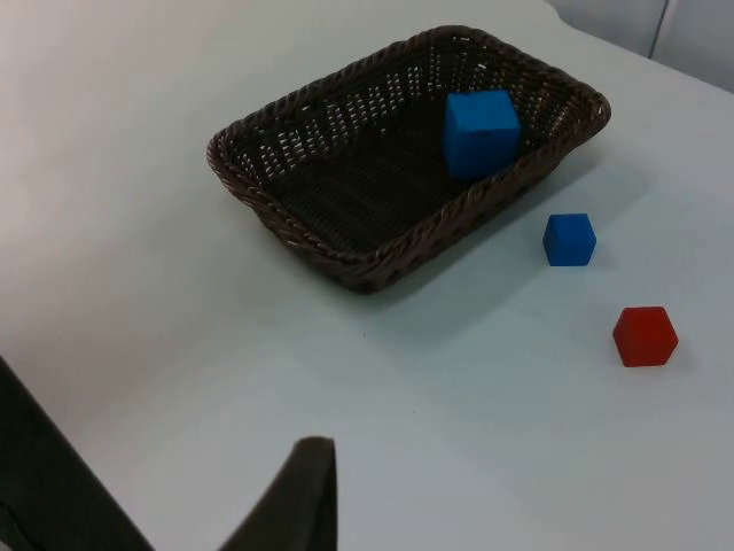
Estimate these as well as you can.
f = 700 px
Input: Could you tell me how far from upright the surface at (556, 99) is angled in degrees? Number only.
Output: 18
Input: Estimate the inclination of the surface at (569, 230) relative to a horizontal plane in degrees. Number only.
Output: 5
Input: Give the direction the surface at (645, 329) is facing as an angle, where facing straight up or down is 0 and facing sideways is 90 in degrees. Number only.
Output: 10
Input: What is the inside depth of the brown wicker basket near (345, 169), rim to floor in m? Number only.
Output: 0.057
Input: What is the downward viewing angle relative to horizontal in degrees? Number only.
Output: 47
